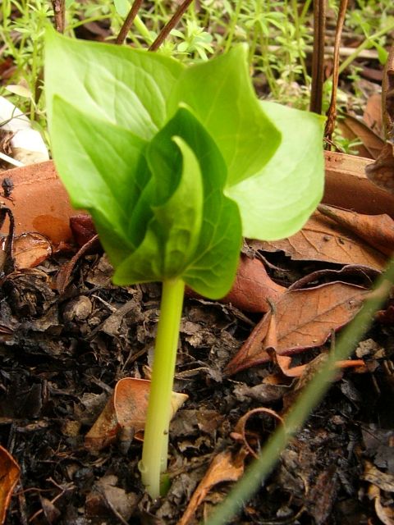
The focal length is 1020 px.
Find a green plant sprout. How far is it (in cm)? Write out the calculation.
Pixel: (176, 177)
Edges: (150, 52), (157, 495)
Span in the image = √((157 - 150)² + (495 - 52)²) = 443 px
Physical span ≈ 11.1 cm
Distance from the camera = focal length · physical span / span in the image = 1020 · 11.1 / 443 = 25.6 cm
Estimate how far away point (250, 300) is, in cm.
35.9
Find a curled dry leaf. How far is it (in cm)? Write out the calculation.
Pixel: (300, 321)
Edges: (225, 369), (361, 287)
Span in the image = √((361 - 225)² + (369 - 287)²) = 159 px
Physical span ≈ 5.5 cm
Distance from the camera = focal length · physical span / span in the image = 1020 · 5.5 / 159 = 35.3 cm
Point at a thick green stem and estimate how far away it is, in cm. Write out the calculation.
Pixel: (161, 387)
Edges: (151, 495), (174, 279)
Span in the image = √((174 - 151)² + (495 - 279)²) = 217 px
Physical span ≈ 5.9 cm
Distance from the camera = focal length · physical span / span in the image = 1020 · 5.9 / 217 = 27.7 cm
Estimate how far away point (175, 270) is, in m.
0.26
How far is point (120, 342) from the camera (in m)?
0.35
